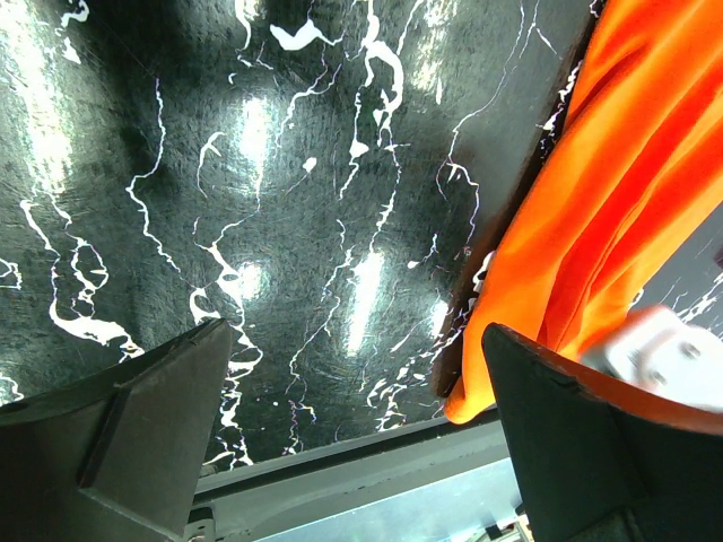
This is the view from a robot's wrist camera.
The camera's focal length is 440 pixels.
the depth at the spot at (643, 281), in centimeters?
34.1 centimeters
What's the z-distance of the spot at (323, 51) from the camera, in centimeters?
15.0 centimeters
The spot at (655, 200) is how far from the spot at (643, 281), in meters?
0.099 meters
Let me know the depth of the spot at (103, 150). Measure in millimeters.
146 millimeters
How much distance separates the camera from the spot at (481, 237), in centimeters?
25.0 centimeters
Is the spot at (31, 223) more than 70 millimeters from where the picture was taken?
Yes
